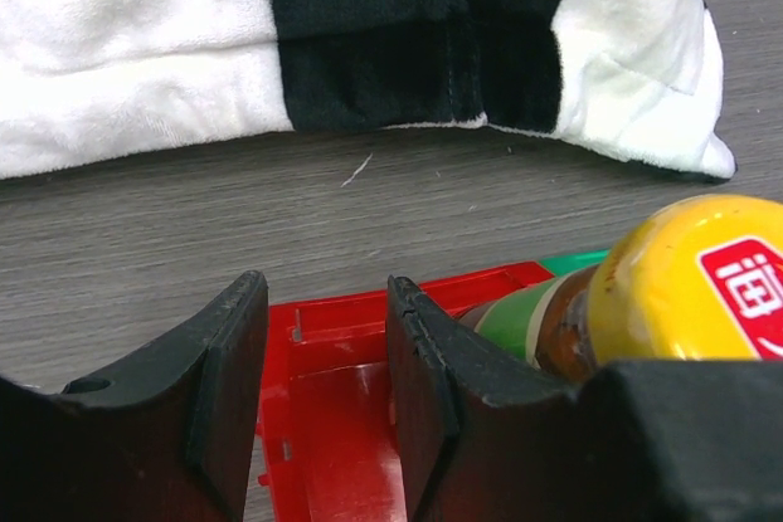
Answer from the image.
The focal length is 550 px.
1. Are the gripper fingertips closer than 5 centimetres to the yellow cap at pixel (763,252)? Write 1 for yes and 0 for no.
0
